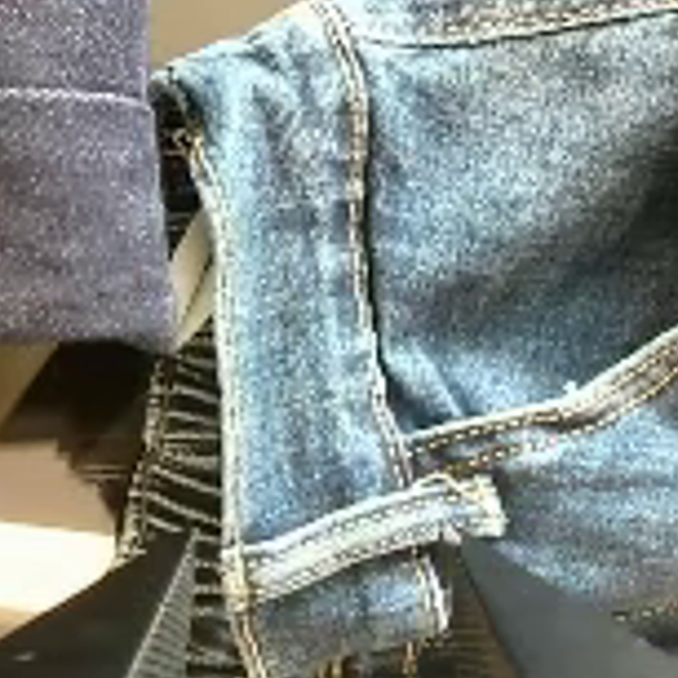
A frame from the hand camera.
I'd like the distance from the camera to the point at (161, 19). I need it in inches.
9.1
From this vantage point, how far off is the point at (649, 33)? I need it in inches.
9.6
Along the viewing direction, how far away is the point at (587, 90)? I need it in inches.
9.5
I want to know how far the point at (587, 90) is from the point at (281, 28). I need it in inches.
2.8
Does the point at (201, 108) lie beyond 5 inches of the camera?
yes
